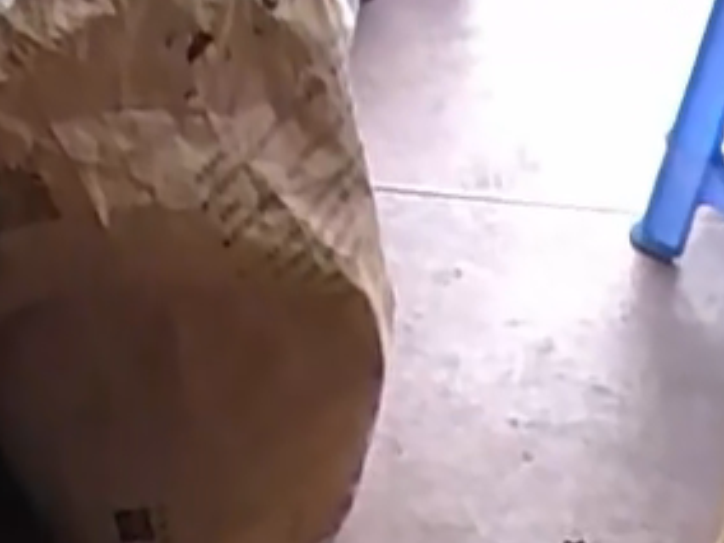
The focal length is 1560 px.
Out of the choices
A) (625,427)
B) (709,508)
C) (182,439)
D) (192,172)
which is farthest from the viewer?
(625,427)

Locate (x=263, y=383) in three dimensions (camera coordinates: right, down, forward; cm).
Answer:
(-7.1, 8.1, 112.7)

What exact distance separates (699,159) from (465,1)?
16.43 inches

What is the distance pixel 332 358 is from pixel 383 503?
29.9 centimetres

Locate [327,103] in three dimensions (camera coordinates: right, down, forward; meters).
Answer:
(-0.024, -0.118, 1.091)

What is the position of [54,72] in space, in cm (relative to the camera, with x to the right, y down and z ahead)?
(-17.7, -11.5, 90.3)

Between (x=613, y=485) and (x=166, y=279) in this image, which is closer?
(x=166, y=279)

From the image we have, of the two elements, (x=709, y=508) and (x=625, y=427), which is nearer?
(x=709, y=508)

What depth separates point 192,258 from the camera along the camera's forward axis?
104.0 centimetres

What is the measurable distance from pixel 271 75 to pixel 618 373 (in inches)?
25.70

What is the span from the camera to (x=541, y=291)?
5.215ft

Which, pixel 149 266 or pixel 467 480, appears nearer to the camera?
pixel 149 266

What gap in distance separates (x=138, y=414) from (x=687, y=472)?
1.746 feet

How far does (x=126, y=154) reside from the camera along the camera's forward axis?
98.1 centimetres

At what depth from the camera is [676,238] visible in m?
1.699

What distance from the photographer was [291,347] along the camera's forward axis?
1.128 metres

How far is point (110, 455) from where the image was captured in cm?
116.0

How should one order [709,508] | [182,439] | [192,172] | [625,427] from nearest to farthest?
[192,172] < [182,439] < [709,508] < [625,427]

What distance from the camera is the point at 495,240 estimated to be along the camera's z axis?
5.336ft

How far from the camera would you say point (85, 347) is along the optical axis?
1.104 metres

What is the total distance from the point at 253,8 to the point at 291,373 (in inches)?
10.93

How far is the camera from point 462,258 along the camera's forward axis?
163.2 cm

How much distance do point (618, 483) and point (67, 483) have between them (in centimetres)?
51.0
